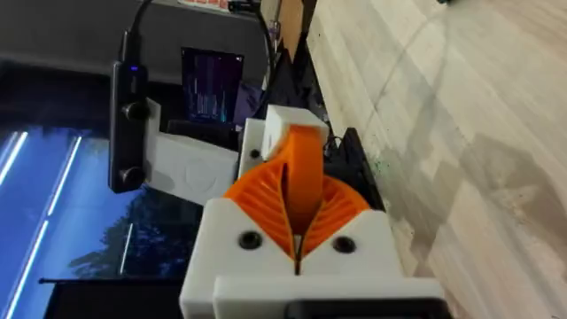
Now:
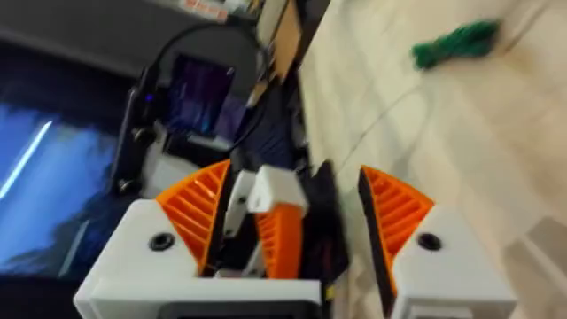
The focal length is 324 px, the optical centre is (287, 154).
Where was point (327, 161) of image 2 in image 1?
[350, 128]
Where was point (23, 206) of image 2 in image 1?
[72, 220]
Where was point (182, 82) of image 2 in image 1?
[194, 78]
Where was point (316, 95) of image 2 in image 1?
[328, 61]
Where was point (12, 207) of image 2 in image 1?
[63, 222]
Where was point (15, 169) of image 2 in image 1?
[58, 186]
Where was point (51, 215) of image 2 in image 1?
[98, 224]
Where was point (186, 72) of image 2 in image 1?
[197, 65]
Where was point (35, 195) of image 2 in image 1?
[81, 207]
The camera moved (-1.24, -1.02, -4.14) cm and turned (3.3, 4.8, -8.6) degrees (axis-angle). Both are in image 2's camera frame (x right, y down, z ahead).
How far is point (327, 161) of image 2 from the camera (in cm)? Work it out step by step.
In image 1: (350, 128)
Lens distortion: small
With the camera's turn undone = (350, 128) rotated by (-3.3, -4.8, 8.6) degrees = (324, 154)
Parallax in y = 154 − 161 = -7 px, too small to triangulate
Estimated depth ≈ 57.6 cm
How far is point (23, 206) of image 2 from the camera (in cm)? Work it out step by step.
In image 1: (72, 220)
Lens distortion: small
With the camera's turn undone = (72, 220) rotated by (-3.3, -4.8, 8.6) degrees = (18, 207)
Parallax in x = 18 − 23 = -5 px, too small to triangulate
Estimated depth ≈ 287.2 cm
